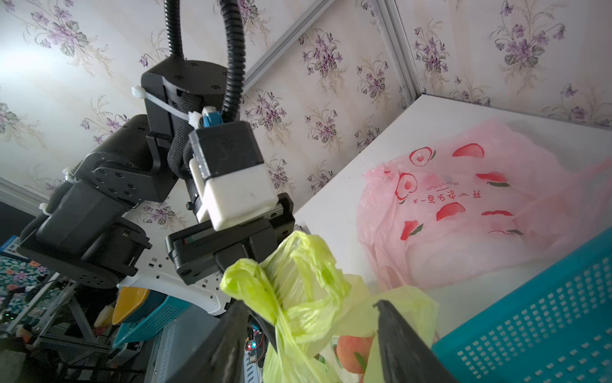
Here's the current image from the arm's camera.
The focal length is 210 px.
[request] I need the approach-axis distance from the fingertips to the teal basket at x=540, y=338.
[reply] 10.5 cm.
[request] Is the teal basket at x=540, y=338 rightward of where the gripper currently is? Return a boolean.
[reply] True
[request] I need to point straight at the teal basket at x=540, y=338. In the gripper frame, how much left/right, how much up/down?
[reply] Right by 29.5 cm; down by 19.1 cm.
